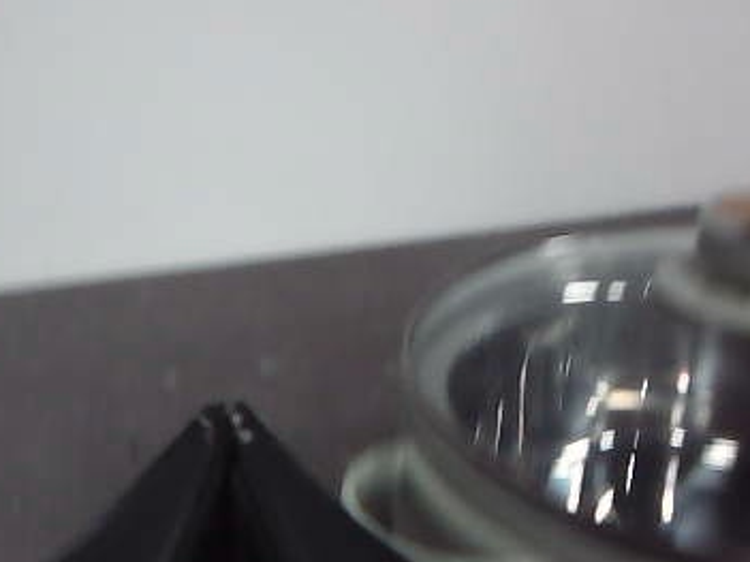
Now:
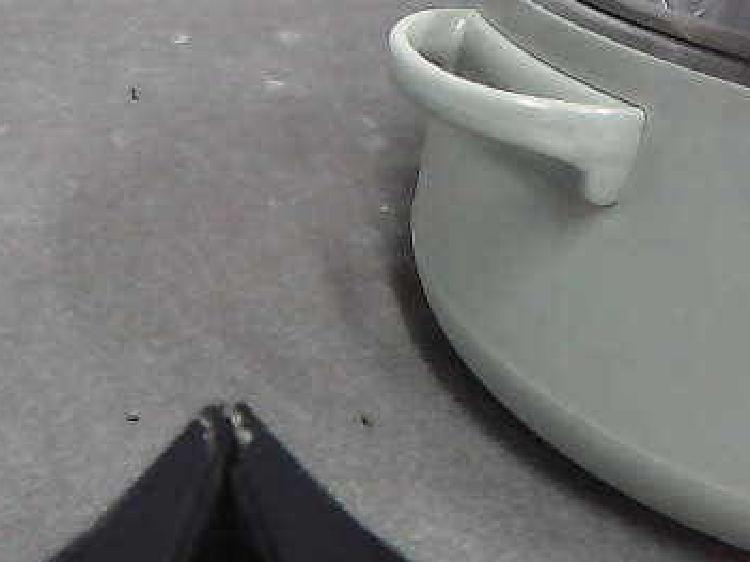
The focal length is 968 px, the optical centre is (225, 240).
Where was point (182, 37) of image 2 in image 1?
[171, 376]
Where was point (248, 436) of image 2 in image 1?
on the gripper
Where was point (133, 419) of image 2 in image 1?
out of view
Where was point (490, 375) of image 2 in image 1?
out of view
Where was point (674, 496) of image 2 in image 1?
out of view
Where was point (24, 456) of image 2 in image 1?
out of view
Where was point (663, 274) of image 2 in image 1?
out of view
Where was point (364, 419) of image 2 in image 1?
out of view
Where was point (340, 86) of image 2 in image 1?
[319, 418]
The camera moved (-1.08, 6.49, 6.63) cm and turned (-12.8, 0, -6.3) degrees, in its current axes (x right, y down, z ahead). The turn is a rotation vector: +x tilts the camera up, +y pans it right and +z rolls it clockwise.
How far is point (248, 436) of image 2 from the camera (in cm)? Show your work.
Same point in image 1: it moves with the camera, so can't triangulate
Estimated depth: about 11.8 cm
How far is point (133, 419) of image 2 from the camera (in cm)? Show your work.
Same point in image 1: out of view, so can't triangulate
Estimated depth: about 30.6 cm
